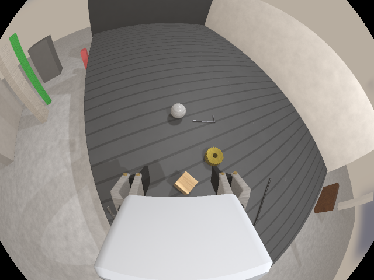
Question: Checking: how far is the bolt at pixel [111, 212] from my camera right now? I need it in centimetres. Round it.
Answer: 22 centimetres

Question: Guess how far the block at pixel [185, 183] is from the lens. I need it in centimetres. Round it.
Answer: 25 centimetres

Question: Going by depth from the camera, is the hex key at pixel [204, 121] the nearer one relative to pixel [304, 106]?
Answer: yes

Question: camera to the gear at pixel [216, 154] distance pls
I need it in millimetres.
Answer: 317 millimetres

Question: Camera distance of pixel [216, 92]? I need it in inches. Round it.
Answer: 17 inches

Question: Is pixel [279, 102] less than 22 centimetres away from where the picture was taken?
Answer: no

